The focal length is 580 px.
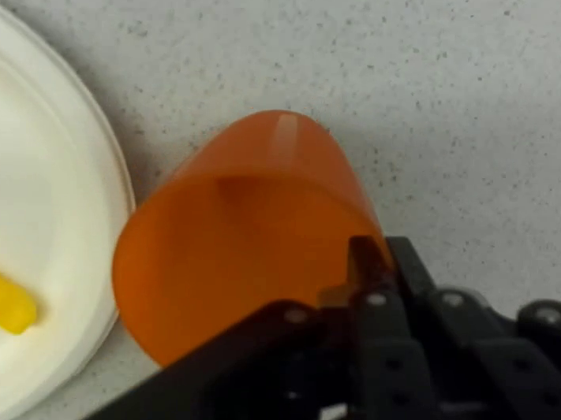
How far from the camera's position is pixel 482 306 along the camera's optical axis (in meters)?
0.13

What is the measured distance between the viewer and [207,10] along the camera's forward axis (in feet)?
0.67

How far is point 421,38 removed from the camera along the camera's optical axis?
23.8 centimetres

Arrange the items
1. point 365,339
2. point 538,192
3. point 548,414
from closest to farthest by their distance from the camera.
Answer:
1. point 548,414
2. point 365,339
3. point 538,192

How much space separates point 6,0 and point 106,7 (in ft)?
0.10

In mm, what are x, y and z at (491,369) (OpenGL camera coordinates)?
(35, -27, -98)

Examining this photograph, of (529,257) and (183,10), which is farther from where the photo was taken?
(529,257)

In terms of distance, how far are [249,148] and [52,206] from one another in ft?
0.28

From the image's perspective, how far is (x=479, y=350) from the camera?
10.3 cm

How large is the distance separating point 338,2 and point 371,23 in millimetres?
16

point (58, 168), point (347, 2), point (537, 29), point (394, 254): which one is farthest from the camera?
point (537, 29)

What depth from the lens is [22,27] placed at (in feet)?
0.56

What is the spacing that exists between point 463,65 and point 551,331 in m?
0.16

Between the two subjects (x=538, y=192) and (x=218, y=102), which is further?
(x=538, y=192)

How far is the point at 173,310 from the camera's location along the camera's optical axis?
0.590ft

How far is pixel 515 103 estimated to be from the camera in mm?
267

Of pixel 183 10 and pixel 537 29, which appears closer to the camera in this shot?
pixel 183 10

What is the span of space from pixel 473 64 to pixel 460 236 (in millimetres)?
84

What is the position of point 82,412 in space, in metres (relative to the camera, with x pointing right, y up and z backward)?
(-0.085, -0.087, -0.246)

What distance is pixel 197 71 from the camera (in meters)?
0.21

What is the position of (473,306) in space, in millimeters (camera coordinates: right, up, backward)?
(42, -21, -127)

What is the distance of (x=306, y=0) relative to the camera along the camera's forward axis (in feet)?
0.71
